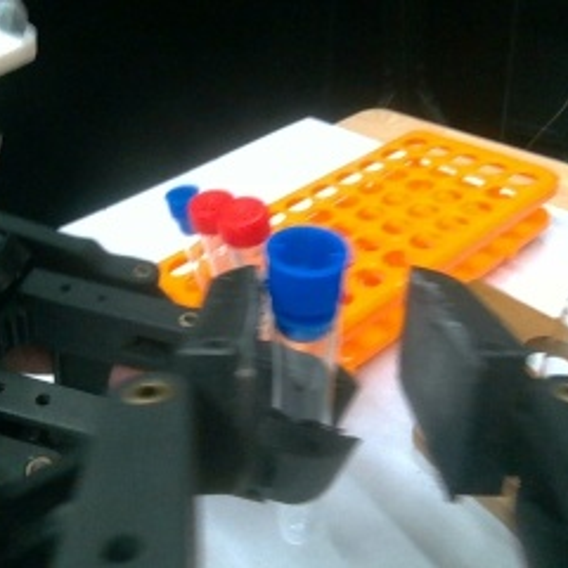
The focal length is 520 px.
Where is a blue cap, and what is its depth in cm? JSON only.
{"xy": [308, 249], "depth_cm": 9.9}
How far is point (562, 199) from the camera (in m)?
0.413
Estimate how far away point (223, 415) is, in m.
0.074
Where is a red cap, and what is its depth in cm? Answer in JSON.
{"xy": [244, 221], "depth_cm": 19.4}
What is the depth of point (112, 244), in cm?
43.7
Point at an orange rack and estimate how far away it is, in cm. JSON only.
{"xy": [434, 204], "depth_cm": 31.8}
